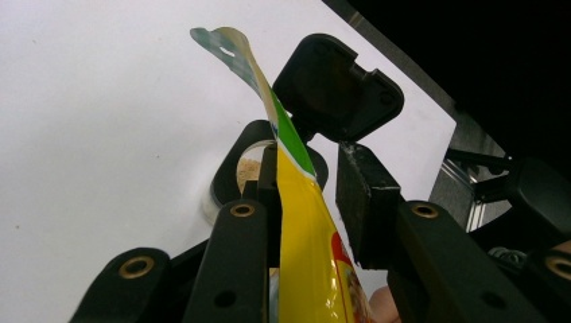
distance camera to the packet at (306,236): 0.076 m
the spot at (78,23) range from camera: 0.271 m
viewer distance to the spot at (353,206): 0.089 m
the spot at (206,92) depth: 0.299 m
the spot at (387,106) depth: 0.179 m
distance camera to the spot at (364,193): 0.079 m
